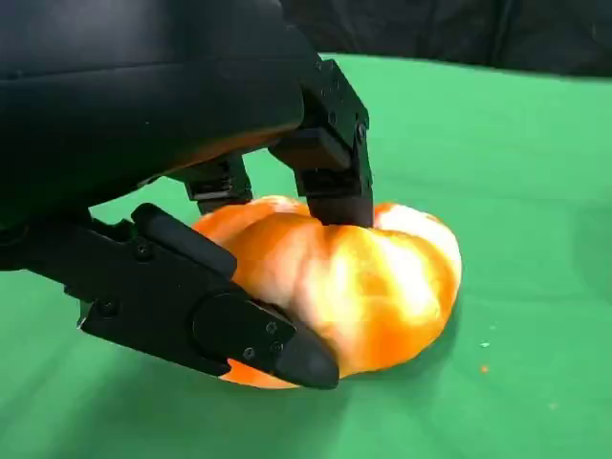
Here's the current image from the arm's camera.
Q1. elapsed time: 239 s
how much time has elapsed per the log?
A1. The elapsed time is 239 s.

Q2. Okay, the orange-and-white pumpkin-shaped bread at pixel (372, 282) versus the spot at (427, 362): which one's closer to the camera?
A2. That's the orange-and-white pumpkin-shaped bread at pixel (372, 282).

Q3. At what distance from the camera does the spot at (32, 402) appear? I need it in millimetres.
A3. Somewhere near 148 mm.

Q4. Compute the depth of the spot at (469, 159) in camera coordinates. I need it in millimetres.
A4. The spot at (469, 159) sits about 280 mm away.

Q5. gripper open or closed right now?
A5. Partly closed, around the object

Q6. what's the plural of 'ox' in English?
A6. The plural of 'ox' is 'oxen'.

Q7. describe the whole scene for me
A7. A black robotic hand reaches in from the left with its fingers around a rounded, ribbed object in orange and white. The object is on a bright green surface with a few small specks to the right. Dark material fills the background along the top.

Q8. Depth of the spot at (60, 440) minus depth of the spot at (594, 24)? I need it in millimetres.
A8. Looks like -590 mm.

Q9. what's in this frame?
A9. Black robotic fingers are around a shiny, lobed orange-and-white object on a green surface.

